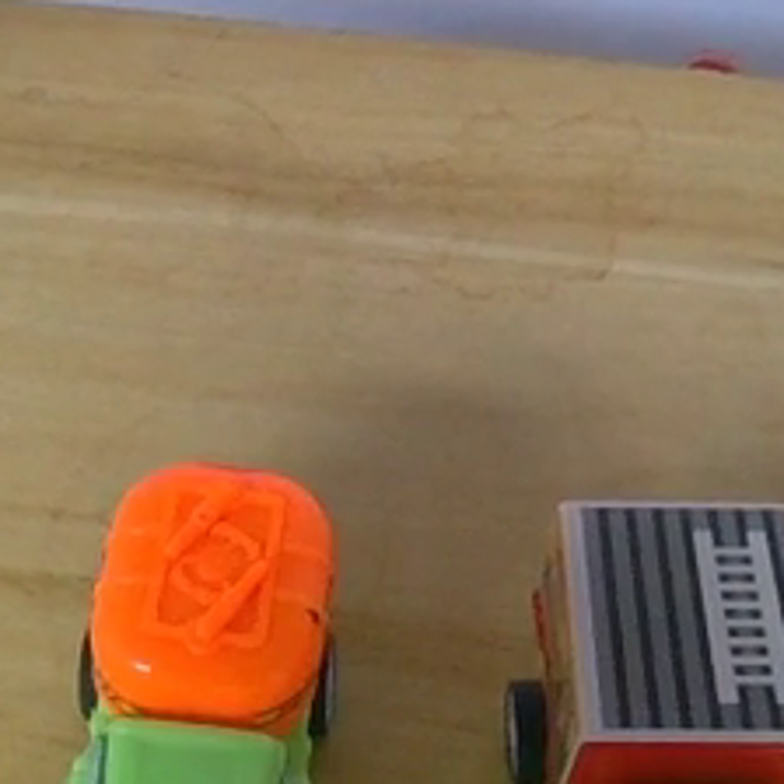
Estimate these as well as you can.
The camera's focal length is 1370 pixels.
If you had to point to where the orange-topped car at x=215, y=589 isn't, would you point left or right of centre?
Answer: right
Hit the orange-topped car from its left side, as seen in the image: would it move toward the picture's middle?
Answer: yes
